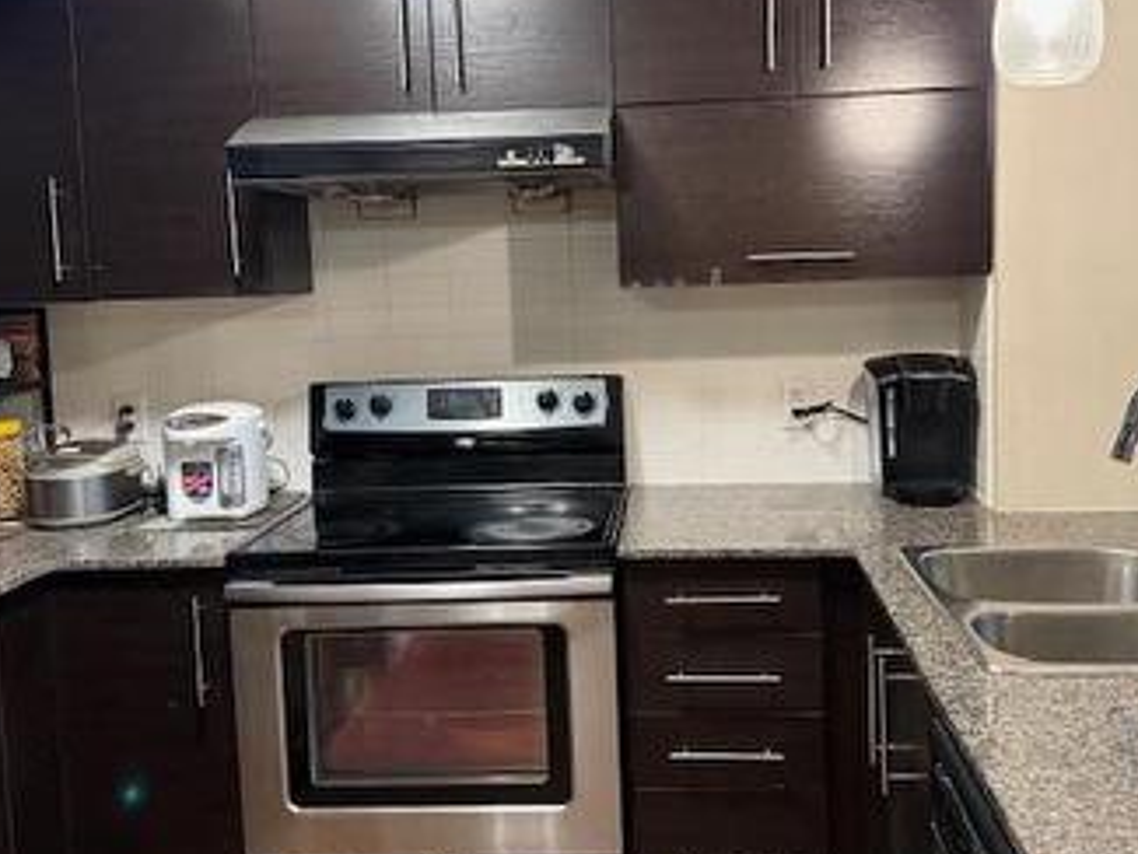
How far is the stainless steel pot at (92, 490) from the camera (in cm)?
250.0
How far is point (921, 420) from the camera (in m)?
2.439
